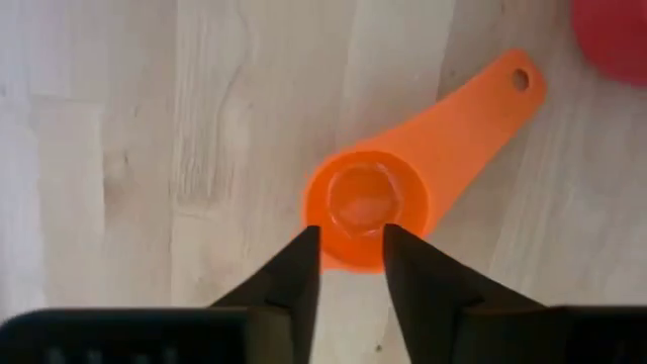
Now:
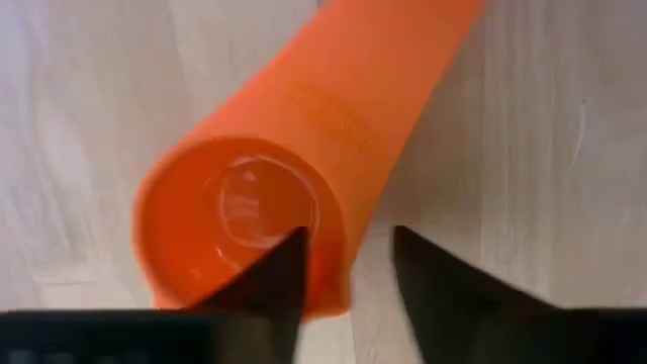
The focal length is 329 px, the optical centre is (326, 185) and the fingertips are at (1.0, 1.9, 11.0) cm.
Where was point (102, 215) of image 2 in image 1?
[245, 176]
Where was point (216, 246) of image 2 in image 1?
[331, 214]
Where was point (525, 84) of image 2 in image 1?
[546, 166]
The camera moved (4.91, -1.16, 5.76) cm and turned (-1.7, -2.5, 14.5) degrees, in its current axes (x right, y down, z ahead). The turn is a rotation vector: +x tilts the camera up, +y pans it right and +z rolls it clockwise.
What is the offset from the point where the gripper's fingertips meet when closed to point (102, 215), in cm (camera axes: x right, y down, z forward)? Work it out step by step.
Match in image 1: (245, 176)
Lens distortion: small
With the camera's turn undone = (245, 176) rotated by (1.7, 2.5, -14.5) degrees = (259, 185)
Parallax in x = 259 - 102 = 157 px
Pixels from centre = 259 - 326 = -67 px
Depth = (focal length · move right - pixels from centre · move ahead) / parallax = (329 · 4.91 - (-67) · 5.76) / 157 = (1615.39 - (-385.92)) / 157 = 2001.31 / 157 = 12.7 cm
Right of the camera = (x - centre x) · depth / focal length = (102 - 326) · 12.7 / 329 = -8.6 cm
Down from the camera = (y - centre y) · depth / focal length = (215 - 185) · 12.7 / 329 = 1.2 cm
From the fingertips = (right, down, depth) - fingertips = (-8.6, 1.2, 12.7) - (1.0, 1.9, 11.0) = (-9.6, -0.7, 1.7) cm
Would the fingertips close on that exact spot? no
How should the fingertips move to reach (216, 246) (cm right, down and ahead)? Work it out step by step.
Match in image 1: (331, 214)
Lens distortion: small
With the camera's turn undone = (331, 214) rotated by (1.7, 2.5, -14.5) degrees = (351, 200)
Parallax in x = 351 - 216 = 135 px
Pixels from centre = 351 - 326 = 25 px
Depth = (focal length · move right - pixels from centre · move ahead) / parallax = (329 · 4.91 - 25 · 5.76) / 135 = (1615.39 - 144) / 135 = 1471.39 / 135 = 10.9 cm
Right of the camera = (x - centre x) · depth / focal length = (216 - 326) · 10.9 / 329 = -3.6 cm
Down from the camera = (y - centre y) · depth / focal length = (246 - 185) · 10.9 / 329 = 2.0 cm
From the fingertips = (right, down, depth) - fingertips = (-3.6, 2.0, 10.9) - (1.0, 1.9, 11.0) = (-4.6, 0.1, -0.1) cm
Would the fingertips close on that exact spot? maybe
